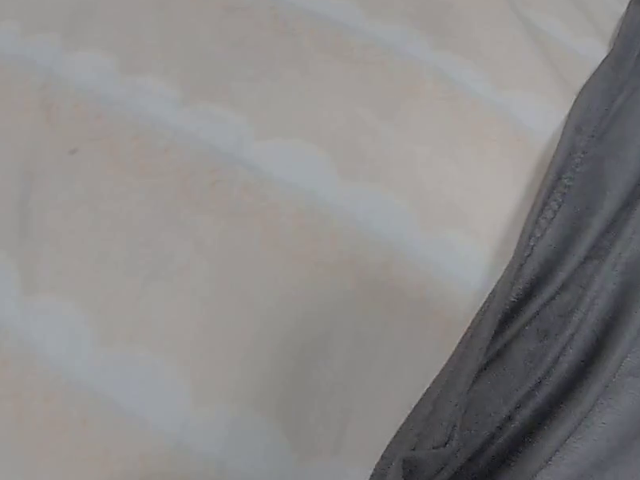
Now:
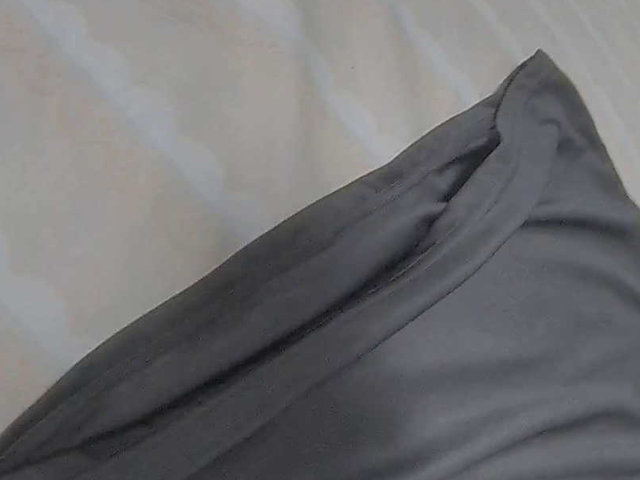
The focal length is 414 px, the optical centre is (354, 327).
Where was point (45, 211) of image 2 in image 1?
[348, 128]
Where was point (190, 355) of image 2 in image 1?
[550, 224]
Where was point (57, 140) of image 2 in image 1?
[327, 71]
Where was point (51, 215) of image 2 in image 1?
[355, 131]
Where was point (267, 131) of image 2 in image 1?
[499, 43]
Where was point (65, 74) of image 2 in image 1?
[303, 22]
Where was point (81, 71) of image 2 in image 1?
[316, 18]
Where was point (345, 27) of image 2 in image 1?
out of view
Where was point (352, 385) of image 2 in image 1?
out of view
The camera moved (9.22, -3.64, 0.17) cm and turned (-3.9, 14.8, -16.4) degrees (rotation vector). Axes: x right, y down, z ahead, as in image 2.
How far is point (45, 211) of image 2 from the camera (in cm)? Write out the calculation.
Same point in image 1: (348, 128)
Lens distortion: too large to triangulate
Depth by eye ≈ 11.9 cm
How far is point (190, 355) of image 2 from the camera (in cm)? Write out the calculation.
Same point in image 1: (550, 224)
Lens distortion: too large to triangulate
Depth by eye ≈ 13.2 cm
